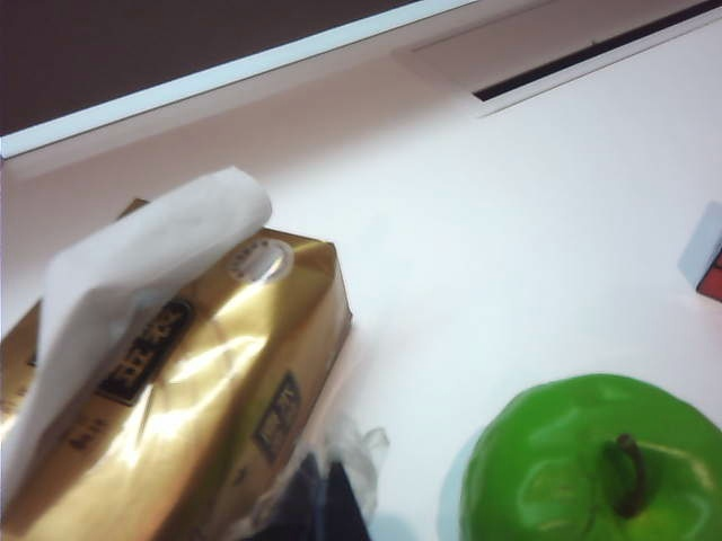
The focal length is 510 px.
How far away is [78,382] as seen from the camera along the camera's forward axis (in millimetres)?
148

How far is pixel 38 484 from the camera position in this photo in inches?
5.50

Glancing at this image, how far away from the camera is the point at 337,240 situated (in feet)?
0.926

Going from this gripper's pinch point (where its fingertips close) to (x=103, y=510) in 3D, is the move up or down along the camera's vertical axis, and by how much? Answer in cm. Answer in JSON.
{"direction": "down", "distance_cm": 2.5}

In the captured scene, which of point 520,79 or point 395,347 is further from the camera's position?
point 520,79

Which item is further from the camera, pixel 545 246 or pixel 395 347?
pixel 545 246

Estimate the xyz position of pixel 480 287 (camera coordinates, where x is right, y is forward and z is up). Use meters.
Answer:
(0.054, 0.253, -0.008)

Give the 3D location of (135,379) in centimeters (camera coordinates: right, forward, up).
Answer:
(-7.3, 16.1, -3.4)

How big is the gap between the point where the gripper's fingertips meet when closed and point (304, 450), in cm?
11.2

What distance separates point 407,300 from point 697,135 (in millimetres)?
220

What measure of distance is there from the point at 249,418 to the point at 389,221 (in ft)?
0.514

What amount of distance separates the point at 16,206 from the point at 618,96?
40.3 cm

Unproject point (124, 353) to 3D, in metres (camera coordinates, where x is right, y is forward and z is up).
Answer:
(-0.079, 0.165, -0.026)

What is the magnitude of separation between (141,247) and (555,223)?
0.690 feet

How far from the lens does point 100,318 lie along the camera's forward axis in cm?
14.7

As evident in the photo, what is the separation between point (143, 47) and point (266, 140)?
101 mm

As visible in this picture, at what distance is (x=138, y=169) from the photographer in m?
0.340

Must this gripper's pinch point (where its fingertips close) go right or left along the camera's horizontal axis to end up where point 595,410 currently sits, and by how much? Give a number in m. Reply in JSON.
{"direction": "right", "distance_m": 0.068}

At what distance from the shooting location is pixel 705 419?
135 mm

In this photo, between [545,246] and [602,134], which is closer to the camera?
[545,246]

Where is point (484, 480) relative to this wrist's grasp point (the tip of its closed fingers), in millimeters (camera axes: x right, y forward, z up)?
(40, 43, -18)

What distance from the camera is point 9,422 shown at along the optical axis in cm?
15.0

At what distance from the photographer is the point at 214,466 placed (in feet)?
0.488

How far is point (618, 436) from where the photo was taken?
0.417 ft

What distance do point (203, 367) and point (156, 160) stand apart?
228mm

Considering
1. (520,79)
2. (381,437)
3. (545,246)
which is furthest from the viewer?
(520,79)

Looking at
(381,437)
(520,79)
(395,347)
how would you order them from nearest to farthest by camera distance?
(381,437)
(395,347)
(520,79)
